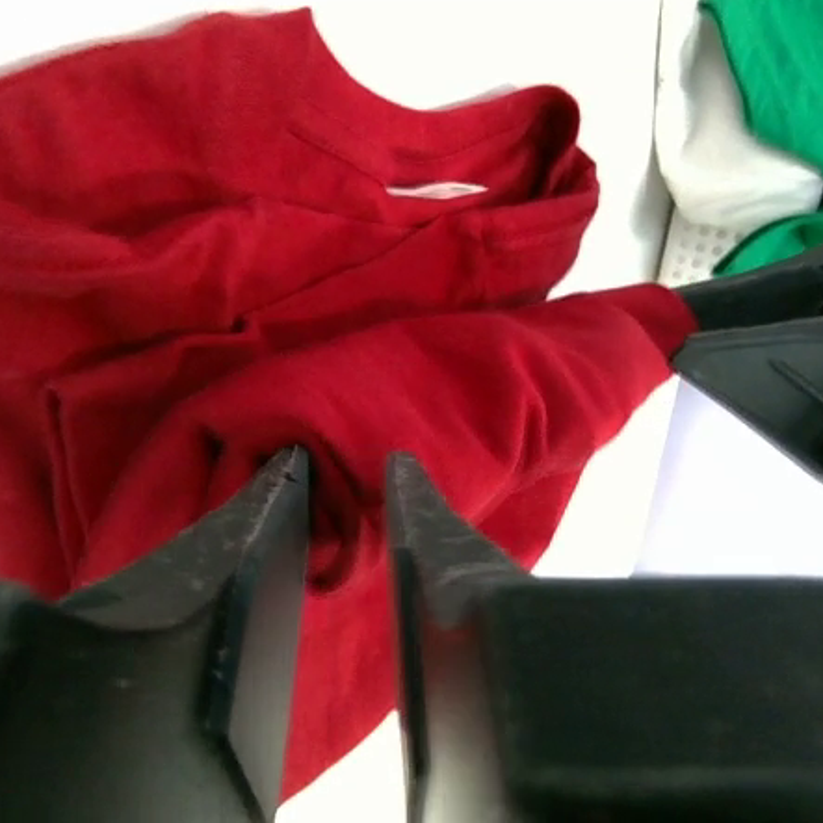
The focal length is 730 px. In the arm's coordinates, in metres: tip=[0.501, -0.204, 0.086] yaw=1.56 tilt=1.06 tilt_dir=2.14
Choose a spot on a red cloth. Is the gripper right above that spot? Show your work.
Red cloth: pixel (186, 279)
Where the gripper would land: (332, 461)
Offset right in the image ≈ 0.000 m
Offset up in the image ≈ 0.033 m
Image right, in the arm's axes = (cos(yaw), sin(yaw)) = (cos(1.56), sin(1.56)) = (0.011, 1.000)
Image up, in the arm's axes = (-sin(yaw), cos(yaw)) = (-1.000, 0.011)
Move = offset right × image right + offset up × image up = 0.000 × (0.011, 1.000) + 0.033 × (-1.000, 0.011) = (-0.033, 0.000) m
New position = tip + move = (0.501, -0.204) + (-0.033, 0.000) = (0.468, -0.204) m
Distance to move = √((-0.033)² + 0.000²) = 0.033 m
Lined up (within 0.02 m)? 0.033 ≥ 0.02, so no
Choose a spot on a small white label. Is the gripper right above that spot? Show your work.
Small white label: pixel (437, 190)
Where the gripper would land: (332, 461)
Offset right in the image ≈ 0.121 m
Offset up in the image ≈ 0.039 m
Image right, in the arm's axes = (cos(yaw), sin(yaw)) = (cos(1.56), sin(1.56)) = (0.011, 1.000)
Image up, in the arm's axes = (-sin(yaw), cos(yaw)) = (-1.000, 0.011)
Move = offset right × image right + offset up × image up = 0.121 × (0.011, 1.000) + 0.039 × (-1.000, 0.011) = (-0.038, 0.121) m
New position = tip + move = (0.501, -0.204) + (-0.038, 0.121) = (0.463, -0.083) m
Distance to move = √((-0.038)² + 0.121²) = 0.127 m
Lined up (within 0.02 m)? 0.127 ≥ 0.02, so no
